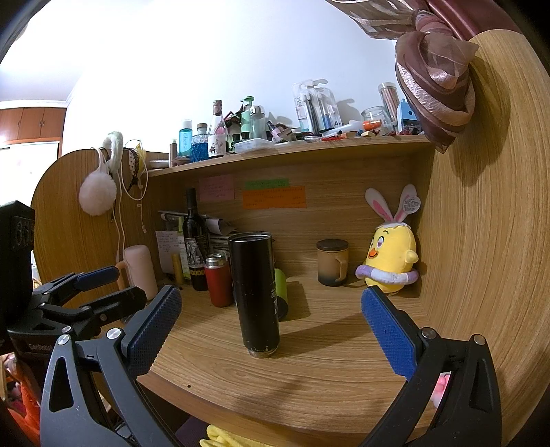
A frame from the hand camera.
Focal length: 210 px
<question>For the brown lidded mug at (333, 262) and the point at (135, 294), which is farther from the camera?</question>
<answer>the brown lidded mug at (333, 262)</answer>
<question>Checking: how far is the point at (266, 62) from my camera right now? (in centimetres) A rough figure will do.</question>
<answer>about 58 centimetres</answer>
<question>Estimate depth: the point at (243, 403). (in centimetres) A rough figure will do.</question>
<answer>about 21 centimetres</answer>
<question>In this picture, how far from the camera is the point at (200, 52)? (in centimetres) A rough figure will do.</question>
<answer>about 65 centimetres</answer>
<question>Tell me the distance between the brown lidded mug at (333, 262) and the point at (142, 200). (in centimetres) A rough figure will do.</question>
<answer>about 60 centimetres</answer>
<question>Find the distance between the point at (386, 381) and the camera. (in centimetres) A rough figure will do.</question>
<answer>about 21 centimetres</answer>
<question>distance from camera to the point at (142, 200)? (in centimetres) A rough figure will do.</question>
<answer>about 58 centimetres</answer>
<question>Quick one: depth of the point at (293, 58)? (in centimetres) A rough figure will do.</question>
<answer>about 55 centimetres</answer>
